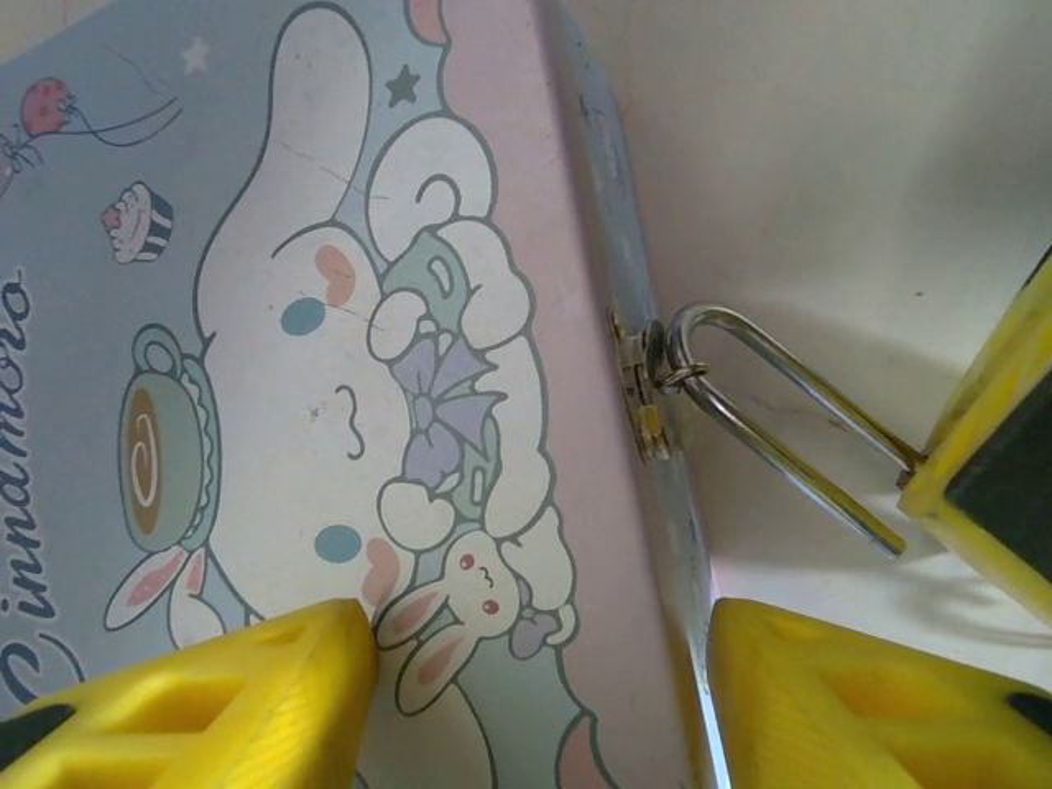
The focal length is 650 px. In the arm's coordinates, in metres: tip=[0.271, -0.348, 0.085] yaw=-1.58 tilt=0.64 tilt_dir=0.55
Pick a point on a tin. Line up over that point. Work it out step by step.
Tin: at (247, 329)
Going straight down, the gripper lands at: (539, 630)
Offset right in the image: about -0.045 m
Offset up in the image: about 0.046 m
Image right, in the arm's axes = (cos(yaw), sin(yaw)) = (cos(-1.58), sin(-1.58)) = (-0.009, -1.000)
Image up, in the arm's axes = (-sin(yaw), cos(yaw)) = (1.000, -0.009)
Move = offset right * image right + offset up * image up = -0.045 * (-0.009, -1.000) + 0.046 * (1.000, -0.009) = (0.046, 0.045) m
Goal = tip + move = (0.271, -0.348) + (0.046, 0.045) = (0.317, -0.303) m
Distance to move = sqrt(0.046^2 + 0.045^2) = 0.064 m
Lined up to begin with (within 0.02 m)? 0.064 >= 0.02, so no
